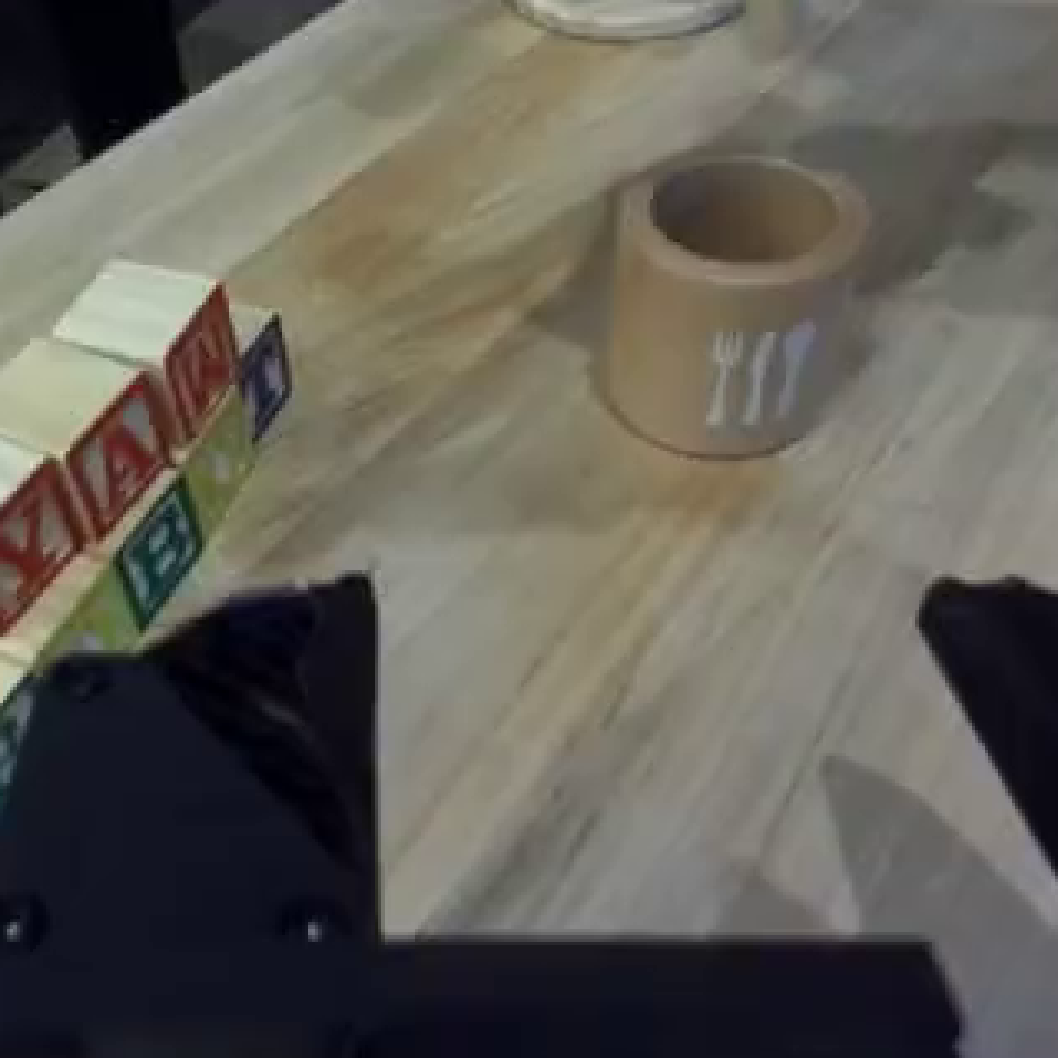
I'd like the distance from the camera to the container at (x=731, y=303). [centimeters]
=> About 27.9 cm from the camera.
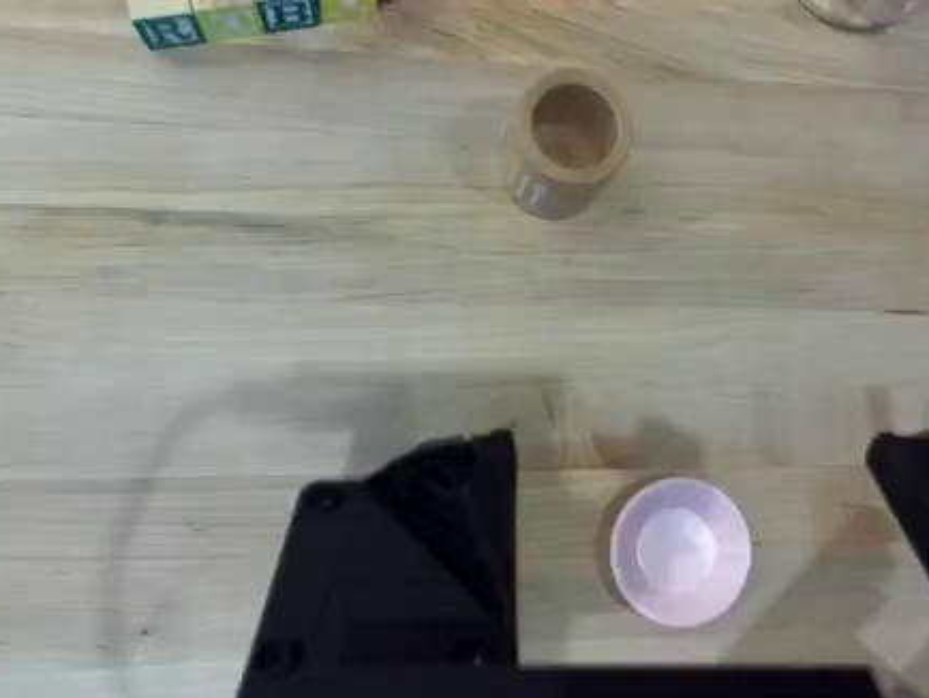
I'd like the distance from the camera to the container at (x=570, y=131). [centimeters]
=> About 41.7 cm from the camera.
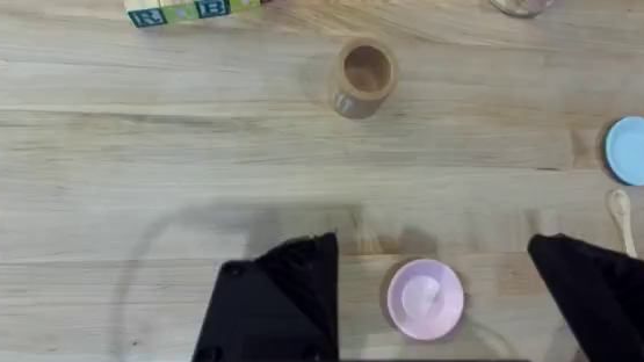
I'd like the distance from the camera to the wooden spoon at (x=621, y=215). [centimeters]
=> About 47.7 cm from the camera.
